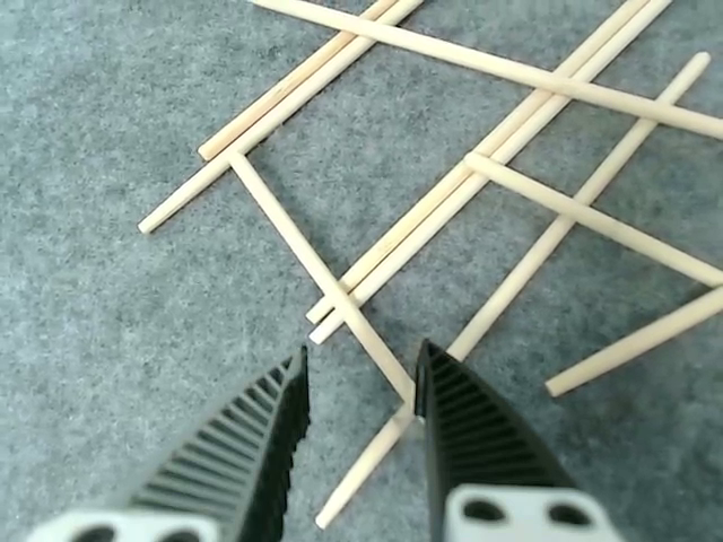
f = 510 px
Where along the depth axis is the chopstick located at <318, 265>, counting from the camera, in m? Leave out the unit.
0.168
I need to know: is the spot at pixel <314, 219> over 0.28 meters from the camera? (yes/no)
No
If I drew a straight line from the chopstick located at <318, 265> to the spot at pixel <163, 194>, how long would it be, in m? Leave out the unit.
0.067
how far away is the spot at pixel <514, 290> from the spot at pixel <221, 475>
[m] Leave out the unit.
0.108
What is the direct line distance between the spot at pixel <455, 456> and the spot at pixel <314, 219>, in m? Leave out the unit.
0.108
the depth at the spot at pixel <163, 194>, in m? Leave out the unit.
0.188
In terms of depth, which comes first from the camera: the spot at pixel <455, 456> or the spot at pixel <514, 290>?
spot at pixel <455, 456>
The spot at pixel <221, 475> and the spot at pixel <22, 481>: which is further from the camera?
spot at pixel <22, 481>
